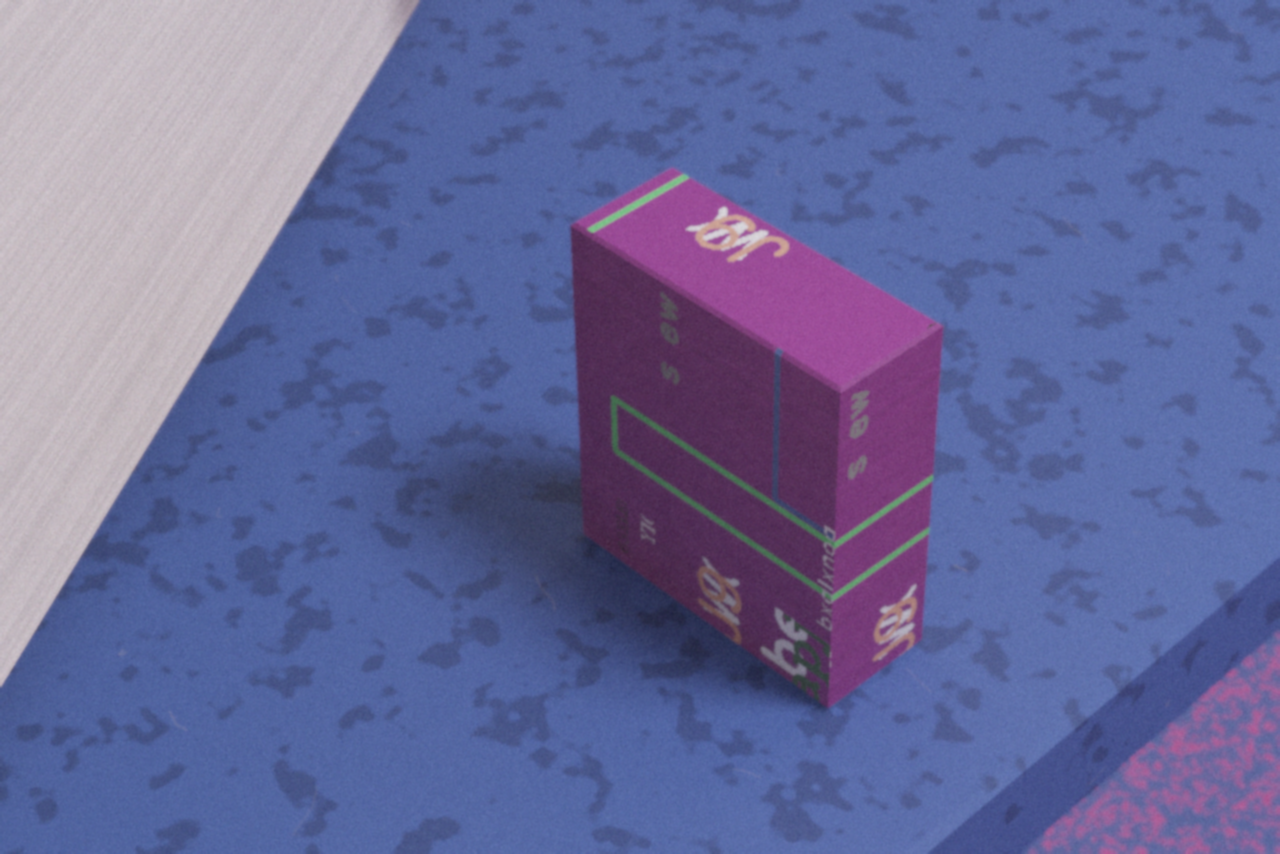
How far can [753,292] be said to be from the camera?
1.622 ft

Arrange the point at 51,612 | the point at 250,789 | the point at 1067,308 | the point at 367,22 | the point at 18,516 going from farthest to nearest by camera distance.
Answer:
the point at 1067,308 → the point at 51,612 → the point at 250,789 → the point at 367,22 → the point at 18,516

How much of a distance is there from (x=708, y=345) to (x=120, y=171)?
14.9 cm

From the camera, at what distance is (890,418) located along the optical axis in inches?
19.26

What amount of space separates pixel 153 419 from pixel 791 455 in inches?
5.37

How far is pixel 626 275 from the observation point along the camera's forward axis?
50.6 centimetres

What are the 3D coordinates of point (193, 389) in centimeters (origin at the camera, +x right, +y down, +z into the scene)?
(-10.0, -0.8, 60.4)

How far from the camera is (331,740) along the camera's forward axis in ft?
1.712

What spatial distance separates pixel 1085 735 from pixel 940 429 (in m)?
0.088

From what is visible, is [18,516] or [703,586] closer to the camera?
[18,516]

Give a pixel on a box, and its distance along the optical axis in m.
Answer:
(755,430), 0.498 m

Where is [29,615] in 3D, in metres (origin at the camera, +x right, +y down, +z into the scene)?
(-0.084, 0.026, 0.369)

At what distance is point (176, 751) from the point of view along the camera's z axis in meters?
0.520

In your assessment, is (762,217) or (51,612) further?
(762,217)

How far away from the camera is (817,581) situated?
1.662 feet

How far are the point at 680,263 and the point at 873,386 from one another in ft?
0.153

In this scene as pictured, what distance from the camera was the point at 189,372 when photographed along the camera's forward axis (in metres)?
0.412

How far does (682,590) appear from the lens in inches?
21.46
